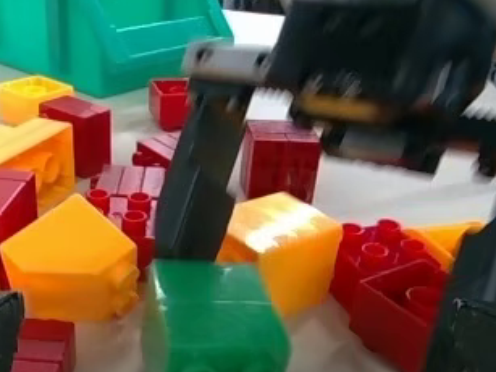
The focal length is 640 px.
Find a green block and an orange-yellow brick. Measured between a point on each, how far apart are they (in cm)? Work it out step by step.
Green block: at (214, 340), depth: about 15.1 cm
Orange-yellow brick: at (70, 259), depth: about 19.2 cm
Offset in the image plane: about 4.7 cm
Depth offset = 19.2 - 15.1 = 4.1 cm
Distance = sqrt(offset in the image plane^2 + depth offset^2) = sqrt(4.7^2 + 4.1^2) = 6.2 cm
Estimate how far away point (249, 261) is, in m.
0.197
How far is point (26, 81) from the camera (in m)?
0.356
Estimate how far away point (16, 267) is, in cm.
18.6
